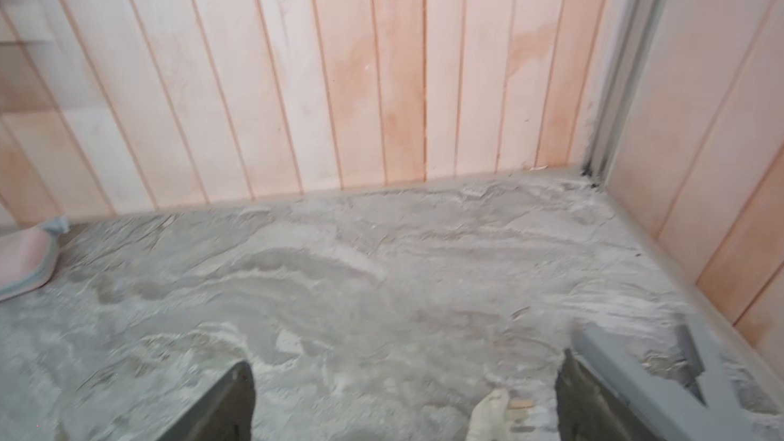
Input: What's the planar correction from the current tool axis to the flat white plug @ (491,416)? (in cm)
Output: right: 6.6 cm and down: 20.4 cm
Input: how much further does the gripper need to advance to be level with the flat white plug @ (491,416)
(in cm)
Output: roughly 11.7 cm
